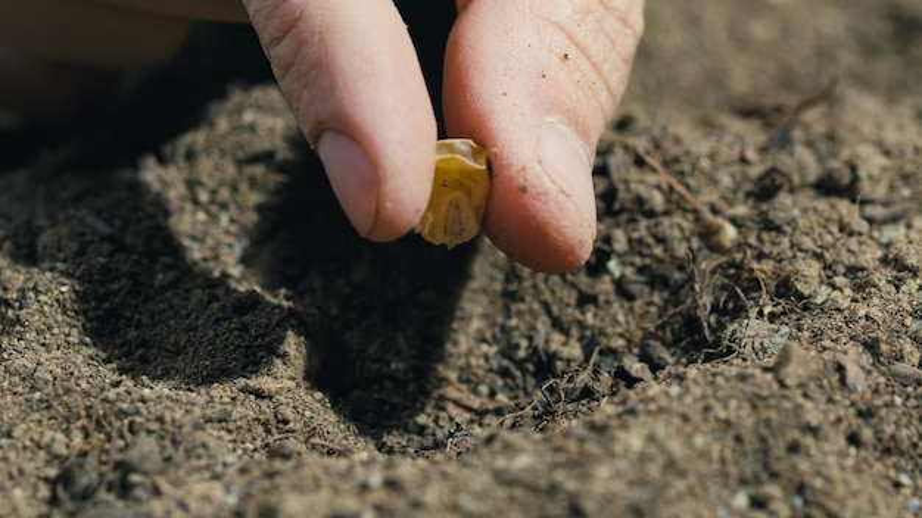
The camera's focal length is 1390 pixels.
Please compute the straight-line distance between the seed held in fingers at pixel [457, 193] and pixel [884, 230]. ~0.051 metres
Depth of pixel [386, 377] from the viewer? ~0.148 metres
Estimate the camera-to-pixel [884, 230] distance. ~0.154 metres
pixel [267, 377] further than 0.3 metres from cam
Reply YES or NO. NO
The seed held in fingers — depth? ~0.135 metres
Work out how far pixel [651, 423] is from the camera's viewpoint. ~0.121 metres
